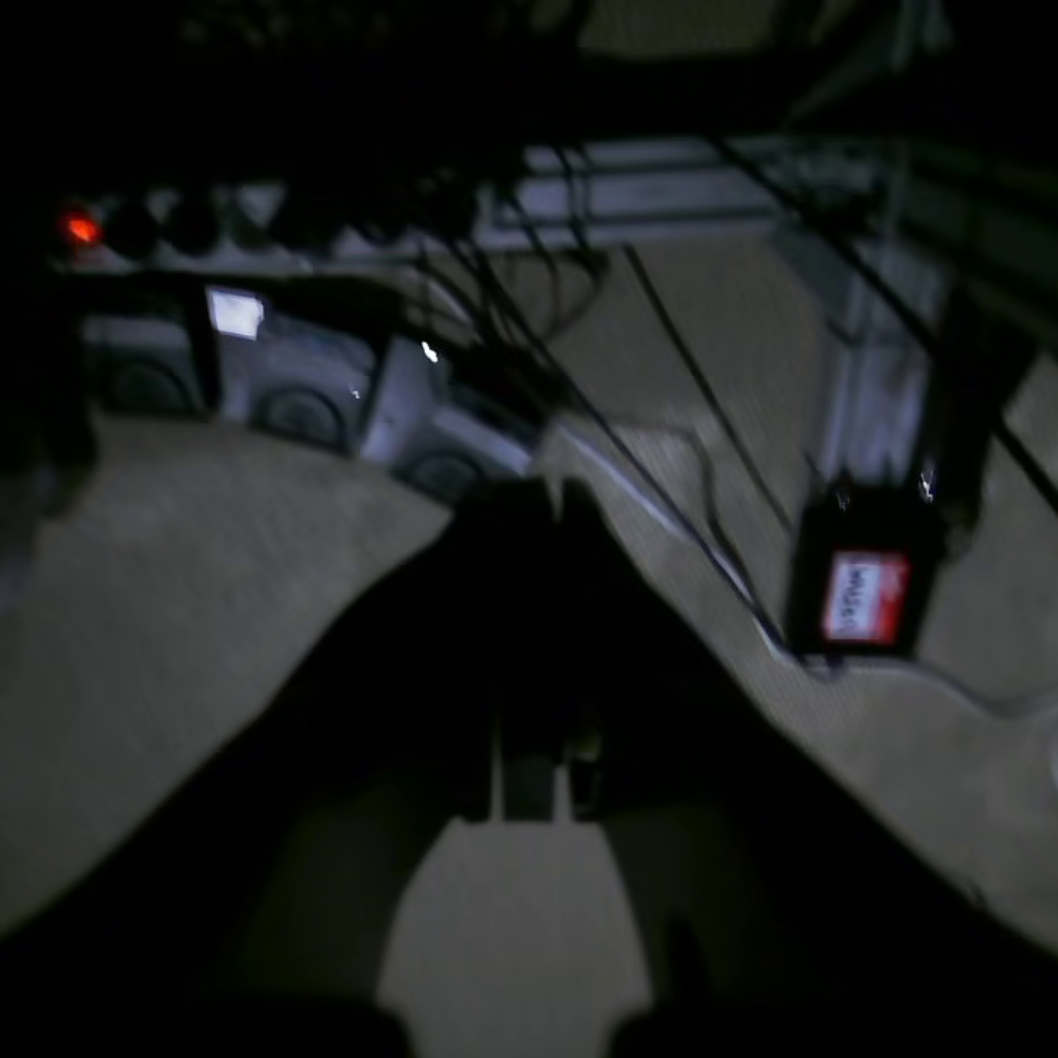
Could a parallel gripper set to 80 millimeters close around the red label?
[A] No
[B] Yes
B
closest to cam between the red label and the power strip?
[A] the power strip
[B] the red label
A
